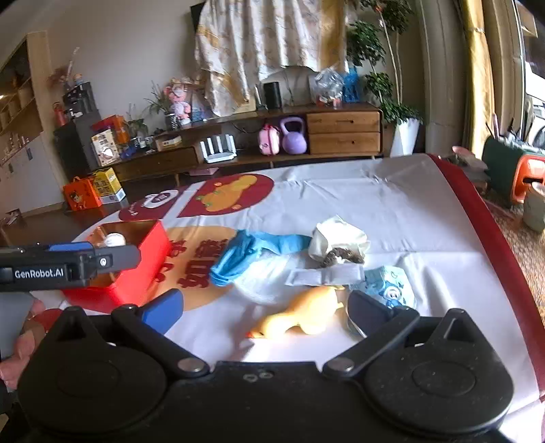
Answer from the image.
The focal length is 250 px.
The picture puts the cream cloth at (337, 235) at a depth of 34cm.
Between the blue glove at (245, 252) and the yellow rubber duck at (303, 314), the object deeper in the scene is the blue glove.
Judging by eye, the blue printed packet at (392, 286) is 29cm from the camera.
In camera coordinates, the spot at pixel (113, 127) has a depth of 197cm.
